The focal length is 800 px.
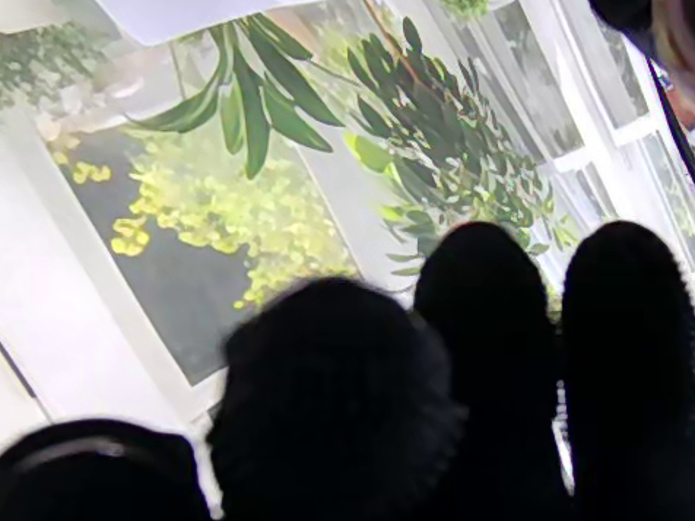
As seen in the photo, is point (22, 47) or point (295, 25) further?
point (295, 25)

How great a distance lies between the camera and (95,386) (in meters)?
0.491

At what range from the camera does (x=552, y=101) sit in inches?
42.41

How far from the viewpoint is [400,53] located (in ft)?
2.686

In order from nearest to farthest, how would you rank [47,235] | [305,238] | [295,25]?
[47,235]
[305,238]
[295,25]

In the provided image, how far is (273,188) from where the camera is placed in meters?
0.624

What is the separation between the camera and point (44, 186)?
1.656 feet

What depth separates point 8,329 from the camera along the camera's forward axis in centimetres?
46.8

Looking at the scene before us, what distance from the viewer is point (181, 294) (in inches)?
21.47

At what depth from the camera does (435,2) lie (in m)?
0.916

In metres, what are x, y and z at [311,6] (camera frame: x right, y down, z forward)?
(-0.027, -0.215, 0.725)

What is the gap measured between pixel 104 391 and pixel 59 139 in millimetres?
157

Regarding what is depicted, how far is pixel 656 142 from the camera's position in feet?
3.932

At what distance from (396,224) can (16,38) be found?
1.083 feet

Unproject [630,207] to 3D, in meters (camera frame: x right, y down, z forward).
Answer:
(0.406, -0.074, 1.124)

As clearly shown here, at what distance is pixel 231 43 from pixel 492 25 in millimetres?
484

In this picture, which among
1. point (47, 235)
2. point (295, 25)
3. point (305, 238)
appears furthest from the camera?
point (295, 25)

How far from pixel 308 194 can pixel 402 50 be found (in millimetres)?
245

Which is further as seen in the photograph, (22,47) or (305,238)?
(305,238)

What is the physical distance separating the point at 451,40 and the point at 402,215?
11.22 inches

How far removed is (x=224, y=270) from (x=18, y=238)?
0.137 m

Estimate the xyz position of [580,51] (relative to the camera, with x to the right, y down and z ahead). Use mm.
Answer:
(332, -292, 1143)
